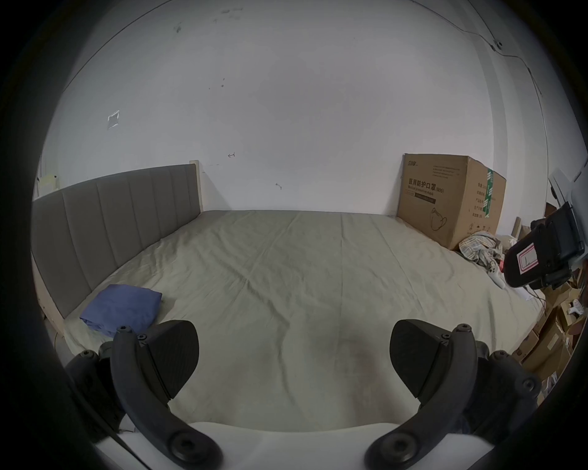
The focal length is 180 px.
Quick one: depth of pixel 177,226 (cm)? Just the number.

85.5

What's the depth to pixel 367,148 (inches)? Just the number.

41.1

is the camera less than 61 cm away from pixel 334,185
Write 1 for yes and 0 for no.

0

